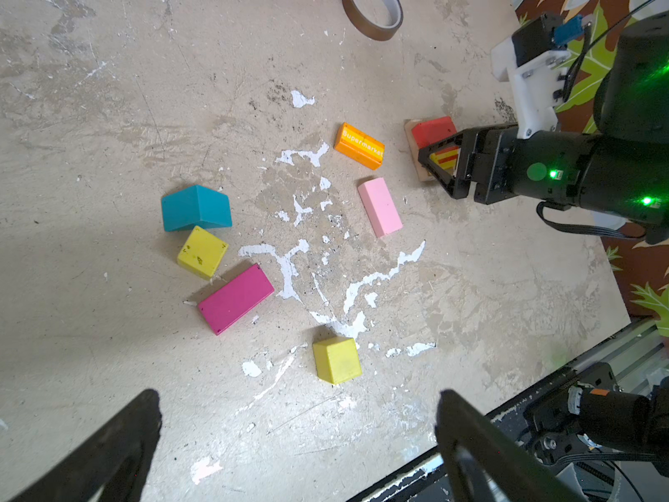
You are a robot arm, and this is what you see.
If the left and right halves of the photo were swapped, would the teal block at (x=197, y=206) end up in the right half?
Yes.
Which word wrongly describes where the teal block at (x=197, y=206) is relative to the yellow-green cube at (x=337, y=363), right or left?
Right.
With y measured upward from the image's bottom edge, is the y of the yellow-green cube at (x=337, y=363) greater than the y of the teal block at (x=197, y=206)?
No.
